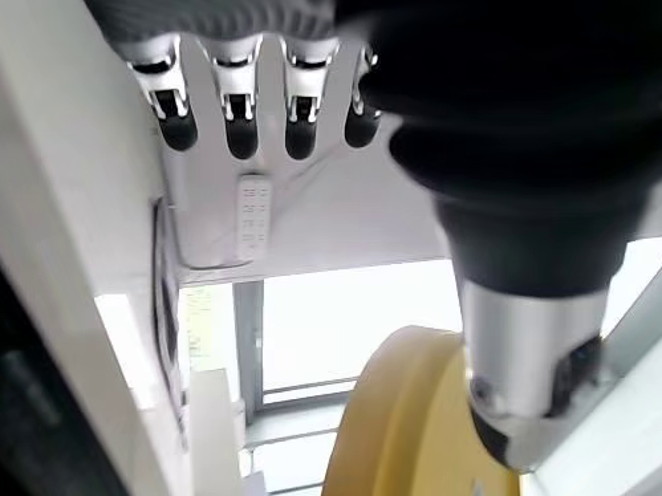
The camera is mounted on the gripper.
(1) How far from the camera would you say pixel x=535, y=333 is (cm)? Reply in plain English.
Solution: Pixel x=535, y=333 appears at a camera distance of 7.1 centimetres.
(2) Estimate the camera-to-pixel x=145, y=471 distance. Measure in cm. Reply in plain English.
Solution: The distance from the camera to pixel x=145, y=471 is 35.8 centimetres.
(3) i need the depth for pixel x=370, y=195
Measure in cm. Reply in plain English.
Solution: Looking through the camera, pixel x=370, y=195 is about 92.8 centimetres away.
